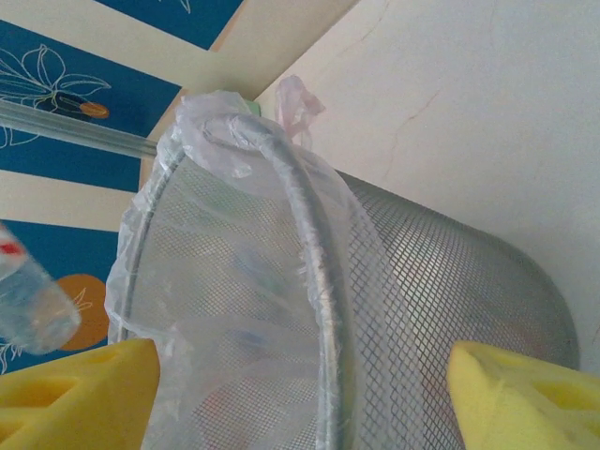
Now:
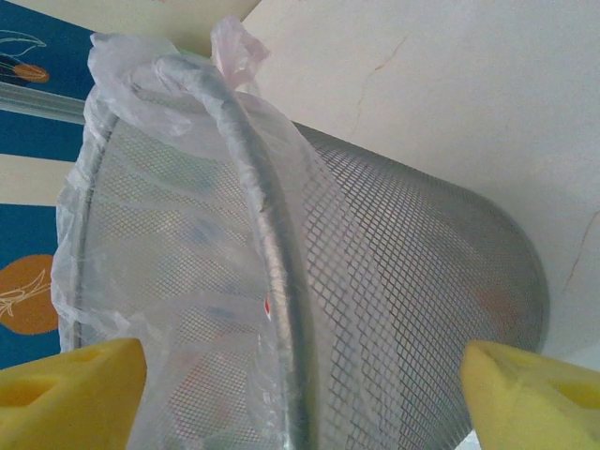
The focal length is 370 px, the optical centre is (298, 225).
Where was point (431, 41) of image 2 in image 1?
[463, 95]
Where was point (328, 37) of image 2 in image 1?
[366, 88]
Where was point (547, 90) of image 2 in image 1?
[575, 145]
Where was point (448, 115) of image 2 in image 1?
[478, 164]
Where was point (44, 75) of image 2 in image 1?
[105, 112]
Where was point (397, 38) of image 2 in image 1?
[430, 91]
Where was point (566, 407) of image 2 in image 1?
on the gripper
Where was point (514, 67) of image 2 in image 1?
[542, 122]
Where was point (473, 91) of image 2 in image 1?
[503, 142]
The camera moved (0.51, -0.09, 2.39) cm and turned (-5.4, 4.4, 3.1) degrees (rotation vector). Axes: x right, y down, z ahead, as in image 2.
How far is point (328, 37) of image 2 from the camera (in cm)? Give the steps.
Same point in image 1: (366, 88)
Lens distortion: small
Corrected for the turn = (366, 88) rotated by (5.4, -4.4, -3.1) degrees = (330, 46)
Parallax in y = 46 - 37 = 9 px, too small to triangulate
Depth ≈ 47.0 cm
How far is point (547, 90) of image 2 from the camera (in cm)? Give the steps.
Same point in image 1: (575, 145)
Lens distortion: small
Corrected for the turn = (575, 145) rotated by (5.4, -4.4, -3.1) degrees = (534, 99)
Parallax in x = 534 - 547 = -13 px
Pixels from centre = 534 - 298 = 236 px
Depth = (focal length * move right - pixels from centre * move ahead) / parallax = (370 * 0.51 - 236 * 2.39) / (-13) = (188.7 - 564.04) / (-13) = -375.34 / (-13) = 28.9 cm
